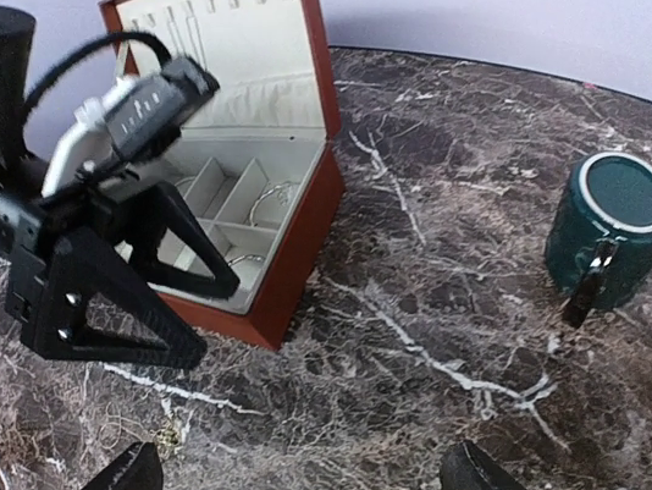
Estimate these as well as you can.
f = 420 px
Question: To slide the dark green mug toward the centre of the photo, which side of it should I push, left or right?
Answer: right

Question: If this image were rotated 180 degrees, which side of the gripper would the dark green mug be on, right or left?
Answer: left

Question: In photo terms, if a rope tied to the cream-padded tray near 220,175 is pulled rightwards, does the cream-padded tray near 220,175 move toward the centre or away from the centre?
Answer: toward the centre

